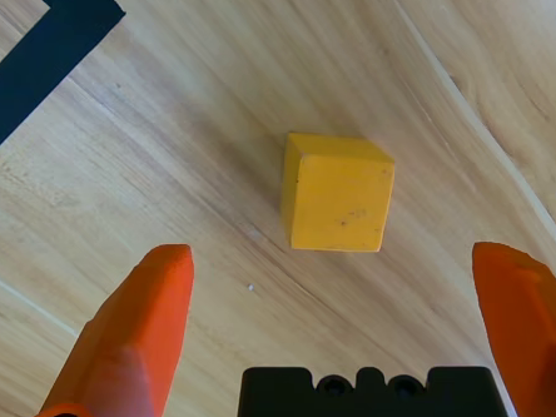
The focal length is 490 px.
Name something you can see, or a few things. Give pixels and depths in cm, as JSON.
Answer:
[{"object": "yellow cube", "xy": [338, 190], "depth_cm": 19.7}]

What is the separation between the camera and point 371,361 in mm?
278

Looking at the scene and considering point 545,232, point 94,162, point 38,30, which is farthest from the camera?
point 545,232

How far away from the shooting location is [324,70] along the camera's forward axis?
0.714 feet

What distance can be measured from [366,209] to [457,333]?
0.13m

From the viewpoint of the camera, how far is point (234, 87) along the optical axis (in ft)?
0.71

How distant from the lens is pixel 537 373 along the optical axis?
0.10m

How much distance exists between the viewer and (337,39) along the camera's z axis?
8.41 inches

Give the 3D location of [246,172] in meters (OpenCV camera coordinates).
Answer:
(-0.014, -0.017, 0.230)

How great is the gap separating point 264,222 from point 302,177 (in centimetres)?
5.3

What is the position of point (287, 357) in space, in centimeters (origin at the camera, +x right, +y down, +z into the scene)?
(0.5, 8.3, 27.0)

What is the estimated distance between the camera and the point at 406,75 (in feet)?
0.73

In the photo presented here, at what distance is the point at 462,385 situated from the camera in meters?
0.07

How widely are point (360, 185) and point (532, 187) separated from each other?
11.4 cm

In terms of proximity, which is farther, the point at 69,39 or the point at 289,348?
the point at 289,348

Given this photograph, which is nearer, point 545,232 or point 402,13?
point 402,13

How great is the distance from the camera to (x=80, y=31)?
203 mm

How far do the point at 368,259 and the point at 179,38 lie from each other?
0.454 feet
